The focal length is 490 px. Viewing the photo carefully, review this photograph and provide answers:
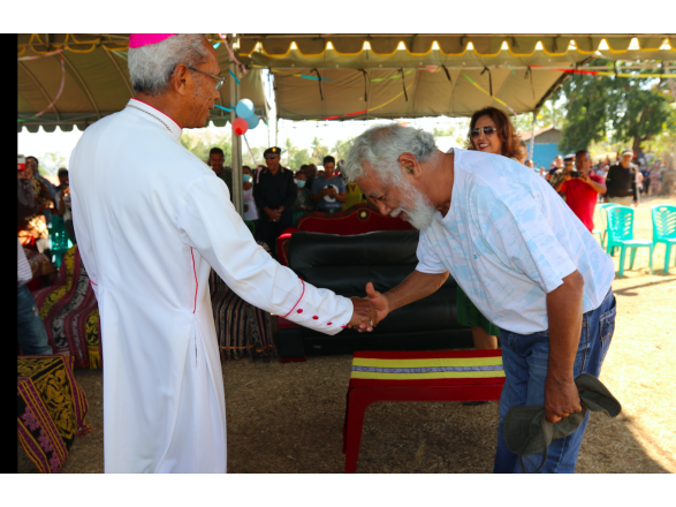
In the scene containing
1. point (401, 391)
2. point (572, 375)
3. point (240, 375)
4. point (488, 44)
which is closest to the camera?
point (572, 375)

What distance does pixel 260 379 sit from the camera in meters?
4.14

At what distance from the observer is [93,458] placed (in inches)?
117

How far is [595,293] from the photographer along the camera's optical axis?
64.5 inches

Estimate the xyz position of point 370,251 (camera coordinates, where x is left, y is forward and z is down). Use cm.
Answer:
(-30, 457, -2)

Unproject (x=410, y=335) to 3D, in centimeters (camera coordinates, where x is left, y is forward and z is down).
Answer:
(-66, 444, 74)

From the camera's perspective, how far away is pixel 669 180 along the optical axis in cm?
2283

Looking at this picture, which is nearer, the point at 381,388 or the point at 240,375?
the point at 381,388

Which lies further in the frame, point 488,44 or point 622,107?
point 622,107

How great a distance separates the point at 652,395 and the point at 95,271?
379 cm

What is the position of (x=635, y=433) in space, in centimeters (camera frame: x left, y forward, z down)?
(-186, 305, 113)

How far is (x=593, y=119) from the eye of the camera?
91.2 ft

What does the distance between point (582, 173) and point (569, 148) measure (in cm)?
2576

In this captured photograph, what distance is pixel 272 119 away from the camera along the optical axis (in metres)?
11.1

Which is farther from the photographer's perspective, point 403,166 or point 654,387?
point 654,387

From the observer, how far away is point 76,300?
4.56 m

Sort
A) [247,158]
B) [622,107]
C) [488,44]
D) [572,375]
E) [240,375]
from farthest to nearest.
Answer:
[622,107], [247,158], [488,44], [240,375], [572,375]

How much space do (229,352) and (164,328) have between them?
123 inches

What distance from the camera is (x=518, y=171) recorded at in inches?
58.8

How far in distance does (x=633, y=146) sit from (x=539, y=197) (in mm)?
30435

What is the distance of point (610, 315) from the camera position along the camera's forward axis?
173 centimetres

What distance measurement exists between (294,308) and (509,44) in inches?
260

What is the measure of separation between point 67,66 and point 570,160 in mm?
10372
